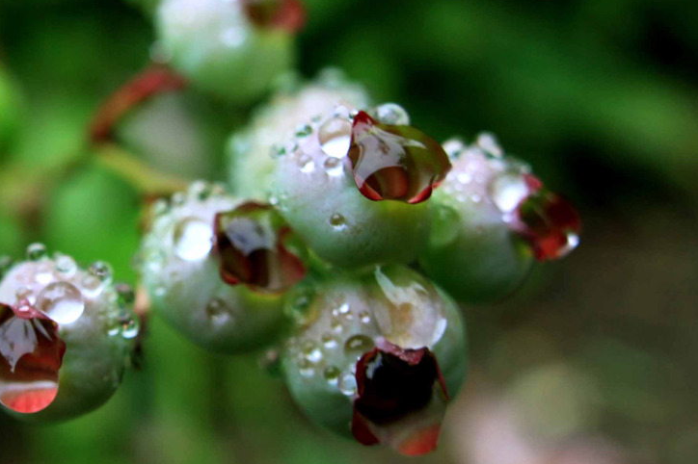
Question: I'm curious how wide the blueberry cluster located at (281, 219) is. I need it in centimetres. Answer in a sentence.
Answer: The breadth of the blueberry cluster located at (281, 219) is about 2.3 centimetres.

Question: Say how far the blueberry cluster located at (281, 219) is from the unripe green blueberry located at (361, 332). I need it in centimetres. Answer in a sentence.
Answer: Measured in 3D, the distance from the blueberry cluster located at (281, 219) to the unripe green blueberry located at (361, 332) is 0.7 centimetres.

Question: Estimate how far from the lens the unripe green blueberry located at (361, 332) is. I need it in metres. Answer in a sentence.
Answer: The camera sees the unripe green blueberry located at (361, 332) at a depth of 0.069 metres.

